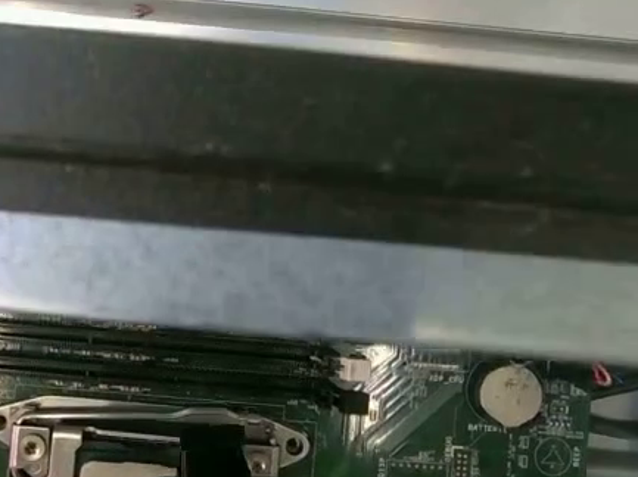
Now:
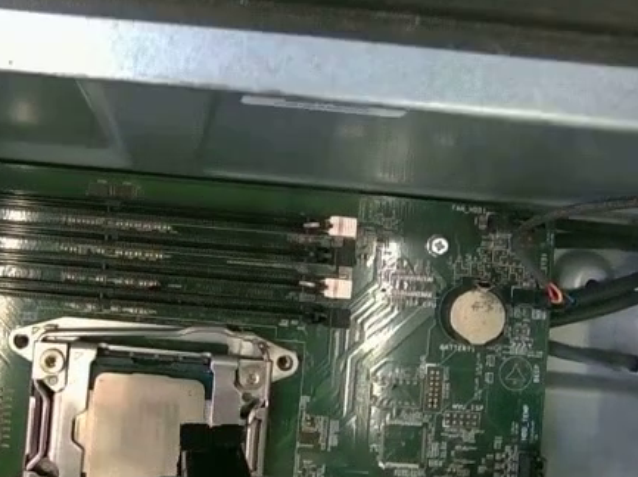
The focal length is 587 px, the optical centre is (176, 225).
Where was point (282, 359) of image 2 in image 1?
[291, 443]
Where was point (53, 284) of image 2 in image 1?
[34, 360]
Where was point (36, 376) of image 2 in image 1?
[14, 464]
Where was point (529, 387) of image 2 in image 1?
[568, 472]
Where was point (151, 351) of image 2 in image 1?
[143, 436]
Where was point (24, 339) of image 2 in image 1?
[1, 420]
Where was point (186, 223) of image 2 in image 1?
hidden
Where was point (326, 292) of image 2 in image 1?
[341, 373]
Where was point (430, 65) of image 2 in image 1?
[563, 285]
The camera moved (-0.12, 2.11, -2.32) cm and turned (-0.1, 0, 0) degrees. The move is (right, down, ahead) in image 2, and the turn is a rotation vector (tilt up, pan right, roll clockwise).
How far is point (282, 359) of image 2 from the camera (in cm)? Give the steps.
Same point in image 1: (291, 443)
Lens distortion: small
Corrected for the turn = (291, 443) rotated by (0.1, 0, 0) degrees = (291, 442)
Parallax in y = 442 - 359 = 83 px
Pixels from centre = 442 - 225 = 217 px
Depth = (focal length * move down - pixels from centre * move ahead) / parallax = (587 * 2.11 - 217 * (-2.32)) / 83 = (1238.57 - (-503.44)) / 83 = 1742.01 / 83 = 21.0 cm
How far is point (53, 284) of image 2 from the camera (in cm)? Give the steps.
Same point in image 1: (34, 360)
Lens distortion: small
Corrected for the turn = (34, 360) rotated by (0.1, 0, 0) degrees = (34, 359)
Parallax in y = 359 - 284 = 75 px
Pixels from centre = 359 - 225 = 134 px
Depth = (focal length * move down - pixels from centre * move ahead) / parallax = (587 * 2.11 - 134 * (-2.32)) / 75 = (1238.57 - (-310.88)) / 75 = 1549.45 / 75 = 20.7 cm
